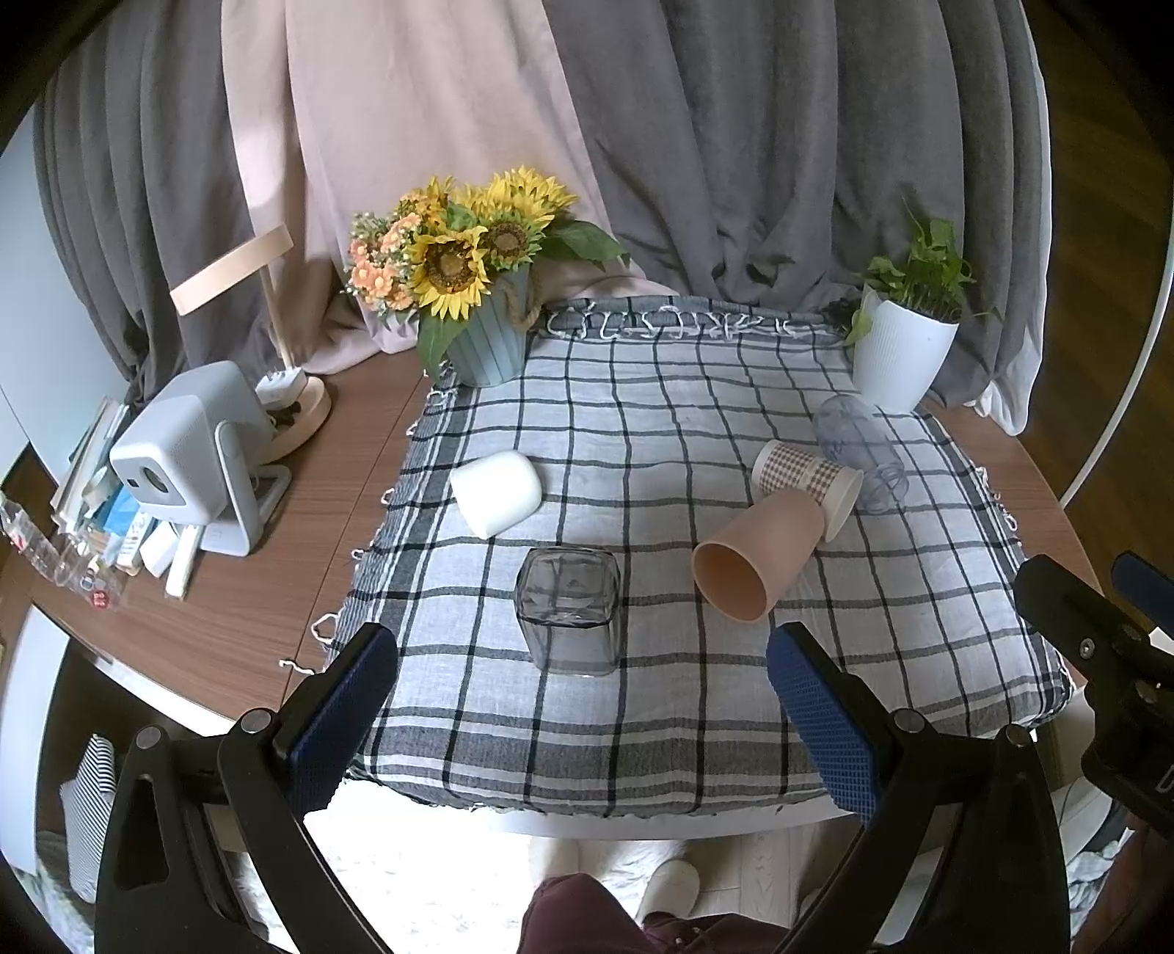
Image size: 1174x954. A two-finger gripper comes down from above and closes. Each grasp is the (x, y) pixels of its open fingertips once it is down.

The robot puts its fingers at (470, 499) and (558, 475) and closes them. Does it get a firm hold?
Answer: No

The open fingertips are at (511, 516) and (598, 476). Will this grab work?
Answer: No

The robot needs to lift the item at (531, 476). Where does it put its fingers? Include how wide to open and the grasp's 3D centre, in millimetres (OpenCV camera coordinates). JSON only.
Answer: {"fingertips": [[455, 514], [543, 477]], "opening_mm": 88, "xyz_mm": [-74, -2, 403]}

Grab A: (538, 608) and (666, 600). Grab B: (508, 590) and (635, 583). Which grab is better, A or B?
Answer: B

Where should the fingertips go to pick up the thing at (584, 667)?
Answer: [[508, 606], [635, 607]]

